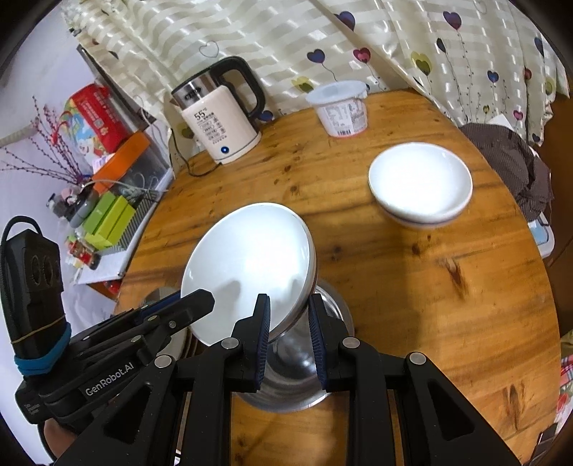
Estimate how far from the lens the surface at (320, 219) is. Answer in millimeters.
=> 285 mm.
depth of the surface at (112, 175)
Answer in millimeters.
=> 544 mm.
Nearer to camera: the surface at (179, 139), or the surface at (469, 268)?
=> The surface at (469, 268).
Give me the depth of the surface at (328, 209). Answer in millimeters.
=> 290 mm.
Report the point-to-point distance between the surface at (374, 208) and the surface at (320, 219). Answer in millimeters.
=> 72 mm.
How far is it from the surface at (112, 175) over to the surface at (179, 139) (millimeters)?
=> 268 mm.
